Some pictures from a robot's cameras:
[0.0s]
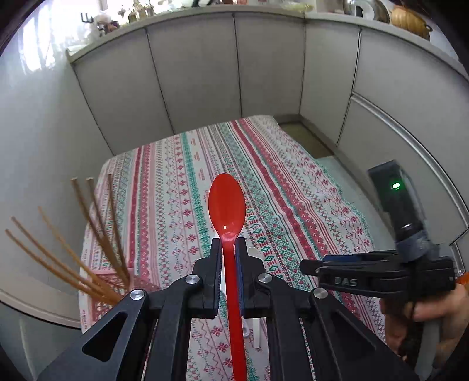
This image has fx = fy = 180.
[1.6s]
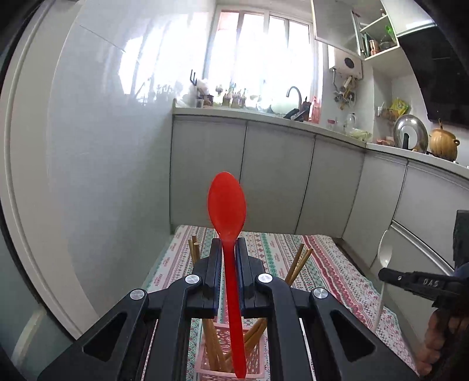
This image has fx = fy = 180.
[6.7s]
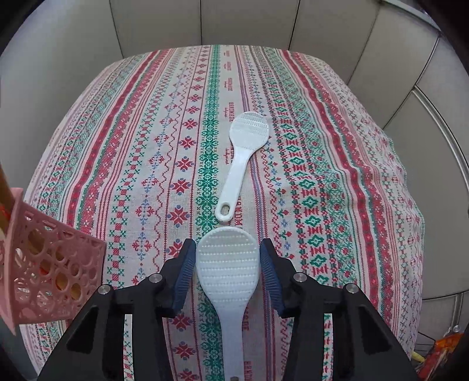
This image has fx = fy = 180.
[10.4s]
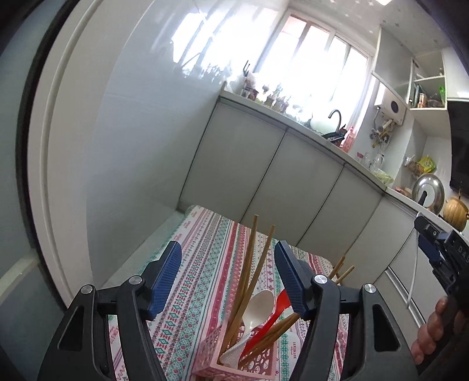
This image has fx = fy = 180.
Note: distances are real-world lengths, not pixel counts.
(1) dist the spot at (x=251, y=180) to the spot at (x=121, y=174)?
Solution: approx 720 millimeters
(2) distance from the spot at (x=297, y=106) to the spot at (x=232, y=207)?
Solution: Approximately 1082 millimeters.
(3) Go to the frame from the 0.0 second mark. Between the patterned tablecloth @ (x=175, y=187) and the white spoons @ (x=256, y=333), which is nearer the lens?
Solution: The white spoons are the nearer one.
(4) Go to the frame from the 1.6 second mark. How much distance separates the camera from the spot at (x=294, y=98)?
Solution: I'd say 1158 millimeters.
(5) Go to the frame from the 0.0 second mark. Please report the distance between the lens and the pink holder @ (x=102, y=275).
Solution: Roughly 179 millimeters.
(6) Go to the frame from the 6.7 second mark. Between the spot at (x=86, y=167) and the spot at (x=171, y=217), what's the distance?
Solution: They're about 141 millimeters apart.
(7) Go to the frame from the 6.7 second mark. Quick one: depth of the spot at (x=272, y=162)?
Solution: Its depth is about 180 millimeters.
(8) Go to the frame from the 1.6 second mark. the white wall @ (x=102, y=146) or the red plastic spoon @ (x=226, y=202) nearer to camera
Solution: Looks like the red plastic spoon.
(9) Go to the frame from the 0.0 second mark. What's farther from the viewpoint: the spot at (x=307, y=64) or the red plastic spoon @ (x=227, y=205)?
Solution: Farther: the spot at (x=307, y=64)
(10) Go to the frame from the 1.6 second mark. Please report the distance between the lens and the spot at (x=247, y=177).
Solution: Estimated at 1001 millimeters.
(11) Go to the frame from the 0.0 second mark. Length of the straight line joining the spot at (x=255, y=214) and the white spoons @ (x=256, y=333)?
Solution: 216 millimeters or so.
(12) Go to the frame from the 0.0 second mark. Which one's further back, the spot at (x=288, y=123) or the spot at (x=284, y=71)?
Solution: That's the spot at (x=288, y=123).
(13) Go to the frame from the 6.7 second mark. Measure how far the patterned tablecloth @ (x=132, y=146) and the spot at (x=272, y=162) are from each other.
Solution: Roughly 159 millimeters.
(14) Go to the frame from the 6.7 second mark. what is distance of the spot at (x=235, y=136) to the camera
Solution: It's 189 millimeters away.
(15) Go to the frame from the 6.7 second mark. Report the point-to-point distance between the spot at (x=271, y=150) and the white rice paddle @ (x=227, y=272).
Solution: 135 millimeters or so.
